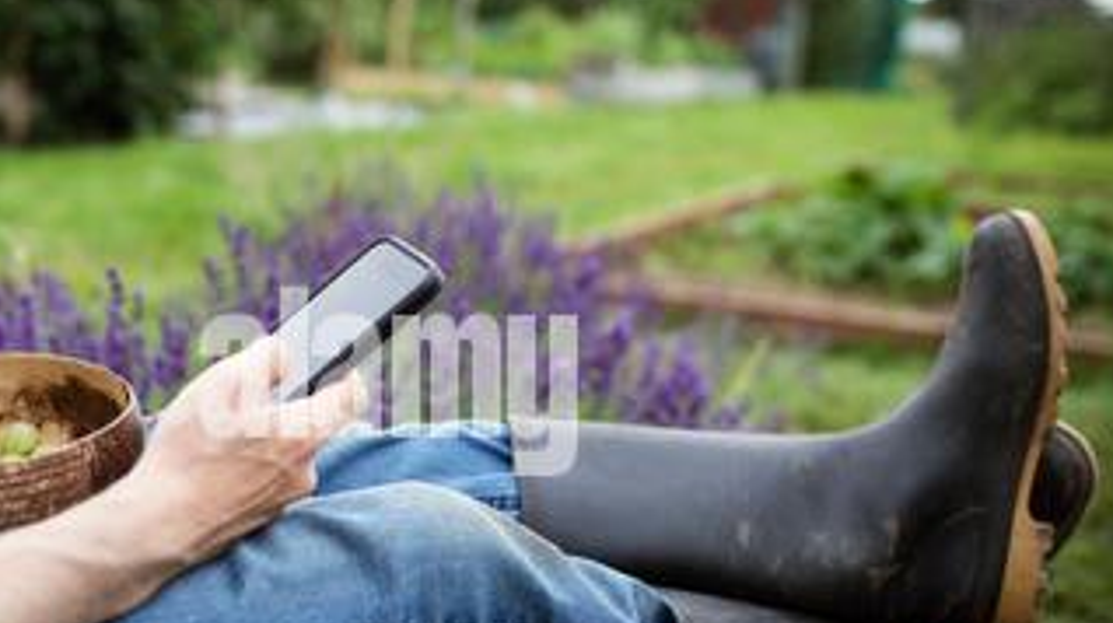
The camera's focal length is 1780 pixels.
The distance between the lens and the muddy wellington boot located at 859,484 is 1191 mm.
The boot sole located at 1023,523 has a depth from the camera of 1153 mm.
